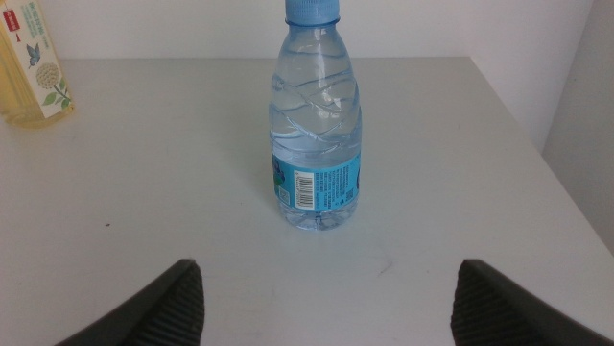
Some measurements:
Of pixel x=330, y=305 and pixel x=125, y=47, the camera is closer to pixel x=330, y=305.
The estimated distance from pixel x=482, y=172 to pixel x=523, y=289 is 12.4 in.
Of pixel x=482, y=172 and pixel x=312, y=241, the one in front from the camera's view is pixel x=312, y=241.
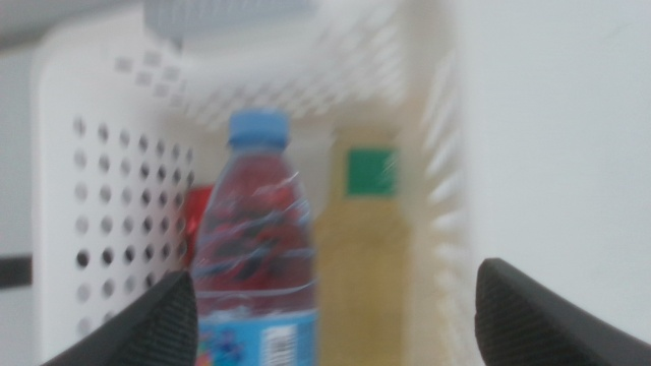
Of pixel x=286, y=321 and pixel x=570, y=283, the camera is closer to pixel x=286, y=321.
The estimated distance from pixel x=89, y=203 to pixel x=517, y=94 is 10.6 in.
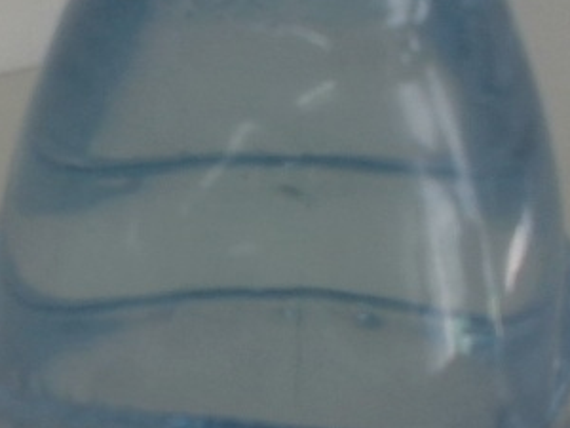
Of pixel x=82, y=316 and pixel x=12, y=153, the camera is closer to pixel x=82, y=316.
The estimated distance from pixel x=12, y=153 to pixel x=342, y=274 is 5.4 in.
